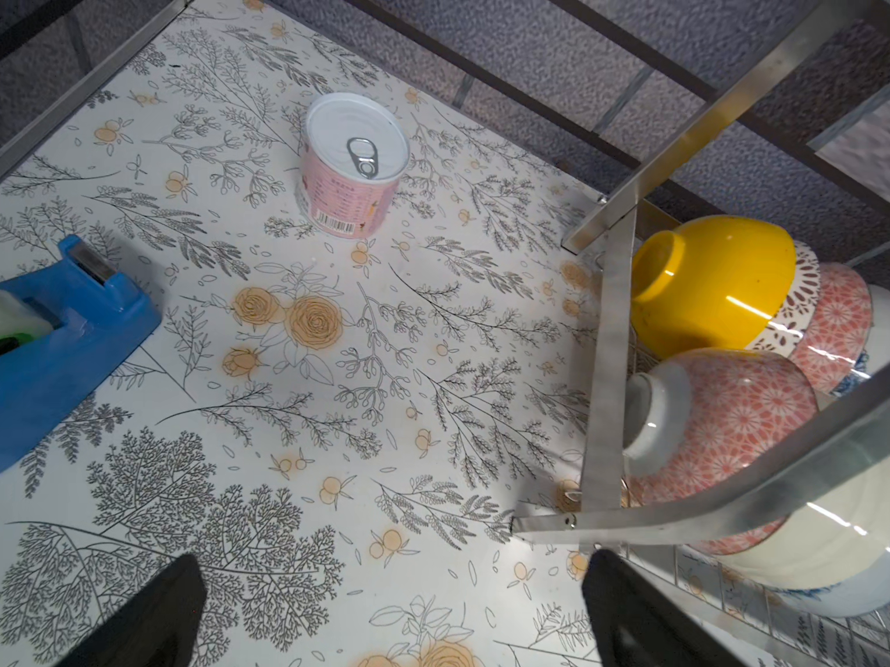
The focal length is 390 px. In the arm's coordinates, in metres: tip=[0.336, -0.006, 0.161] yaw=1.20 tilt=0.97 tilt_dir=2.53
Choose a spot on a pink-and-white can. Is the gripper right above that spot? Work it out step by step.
Pink-and-white can: pixel (351, 169)
Where the gripper would land: (305, 561)
Error right in the image ≈ 0.001 m
Error up in the image ≈ 0.218 m
Image right, in the arm's axes = (cos(yaw), sin(yaw)) = (cos(1.20), sin(1.20)) = (0.362, 0.932)
Image up, in the arm's axes = (-sin(yaw), cos(yaw)) = (-0.932, 0.362)
Move = error right × image right + error up × image up = 0.001 × (0.362, 0.932) + 0.218 × (-0.932, 0.362) = (-0.203, 0.080) m
Target = tip + move = (0.336, -0.006) + (-0.203, 0.080) = (0.133, 0.074) m
Distance to move = √((-0.203)² + 0.080²) = 0.218 m
Lined up (within 0.02 m)? 0.218 ≥ 0.02, so no
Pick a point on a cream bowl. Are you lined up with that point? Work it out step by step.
Cream bowl: pixel (822, 531)
Where the gripper would land: (305, 561)
Error right in the image ≈ 0.232 m
Error up in the image ≈ 0.012 m
Image right, in the arm's axes = (cos(yaw), sin(yaw)) = (cos(1.20), sin(1.20)) = (0.362, 0.932)
Image up, in the arm's axes = (-sin(yaw), cos(yaw)) = (-0.932, 0.362)
Move = error right × image right + error up × image up = 0.232 × (0.362, 0.932) + 0.012 × (-0.932, 0.362) = (0.073, 0.221) m
Target = tip + move = (0.336, -0.006) + (0.073, 0.221) = (0.409, 0.215) m
Distance to move = √(0.073² + 0.221²) = 0.233 m
Lined up (within 0.02 m)? 0.233 ≥ 0.02, so no
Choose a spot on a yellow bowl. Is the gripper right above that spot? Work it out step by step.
Yellow bowl: pixel (715, 284)
Where the gripper would land: (305, 561)
Error right in the image ≈ 0.233 m
Error up in the image ≈ 0.149 m
Image right, in the arm's axes = (cos(yaw), sin(yaw)) = (cos(1.20), sin(1.20)) = (0.362, 0.932)
Image up, in the arm's axes = (-sin(yaw), cos(yaw)) = (-0.932, 0.362)
Move = error right × image right + error up × image up = 0.233 × (0.362, 0.932) + 0.149 × (-0.932, 0.362) = (-0.055, 0.271) m
Target = tip + move = (0.336, -0.006) + (-0.055, 0.271) = (0.281, 0.265) m
Distance to move = √((-0.055)² + 0.271²) = 0.277 m
Lined up (within 0.02 m)? 0.277 ≥ 0.02, so no
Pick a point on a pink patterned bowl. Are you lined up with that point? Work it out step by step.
Pink patterned bowl: pixel (726, 416)
Where the gripper would land: (305, 561)
Error right in the image ≈ 0.186 m
Error up in the image ≈ 0.060 m
Image right, in the arm's axes = (cos(yaw), sin(yaw)) = (cos(1.20), sin(1.20)) = (0.362, 0.932)
Image up, in the arm's axes = (-sin(yaw), cos(yaw)) = (-0.932, 0.362)
Move = error right × image right + error up × image up = 0.186 × (0.362, 0.932) + 0.060 × (-0.932, 0.362) = (0.011, 0.195) m
Target = tip + move = (0.336, -0.006) + (0.011, 0.195) = (0.347, 0.189) m
Distance to move = √(0.011² + 0.195²) = 0.195 m
Lined up (within 0.02 m)? 0.195 ≥ 0.02, so no
